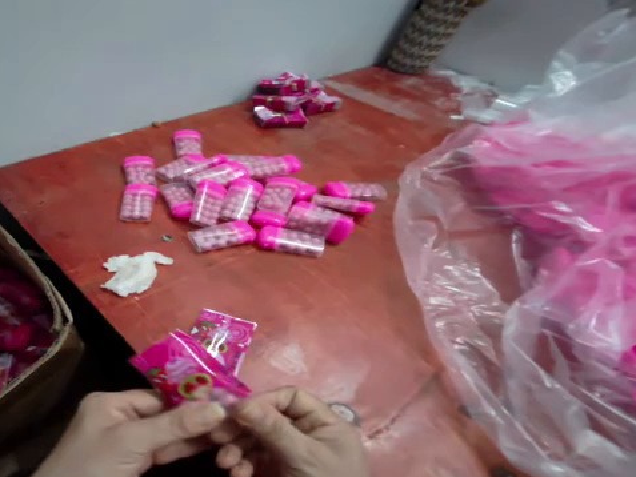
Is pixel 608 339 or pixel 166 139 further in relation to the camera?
pixel 166 139

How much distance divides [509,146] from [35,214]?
570 millimetres

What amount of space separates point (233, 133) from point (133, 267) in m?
0.35

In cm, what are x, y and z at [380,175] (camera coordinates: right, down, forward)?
(7.4, -11.2, 63.9)

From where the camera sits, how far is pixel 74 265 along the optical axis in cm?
36.6

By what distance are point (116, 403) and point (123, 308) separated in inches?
6.02

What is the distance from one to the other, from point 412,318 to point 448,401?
3.94 inches

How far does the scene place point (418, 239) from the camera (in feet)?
1.69

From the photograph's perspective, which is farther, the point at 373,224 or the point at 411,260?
the point at 373,224

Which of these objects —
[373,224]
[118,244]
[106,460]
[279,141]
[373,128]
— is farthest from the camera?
[373,128]

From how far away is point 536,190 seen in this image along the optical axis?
59.8cm

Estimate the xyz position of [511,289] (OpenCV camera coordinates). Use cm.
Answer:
(18.0, 7.1, 50.3)

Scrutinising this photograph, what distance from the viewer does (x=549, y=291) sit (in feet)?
1.55

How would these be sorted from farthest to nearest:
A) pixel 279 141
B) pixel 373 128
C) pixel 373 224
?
1. pixel 373 128
2. pixel 279 141
3. pixel 373 224

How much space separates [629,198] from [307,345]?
0.39 metres

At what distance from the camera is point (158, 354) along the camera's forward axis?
0.23m

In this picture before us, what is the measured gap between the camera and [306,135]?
0.68m

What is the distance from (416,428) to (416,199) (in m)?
0.34

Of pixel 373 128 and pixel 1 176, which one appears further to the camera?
pixel 373 128

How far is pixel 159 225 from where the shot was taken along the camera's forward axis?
44.5cm

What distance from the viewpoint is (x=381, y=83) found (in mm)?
876

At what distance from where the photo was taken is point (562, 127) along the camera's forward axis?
25.18 inches

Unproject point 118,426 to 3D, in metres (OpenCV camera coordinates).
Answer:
(-0.104, 0.136, 0.196)
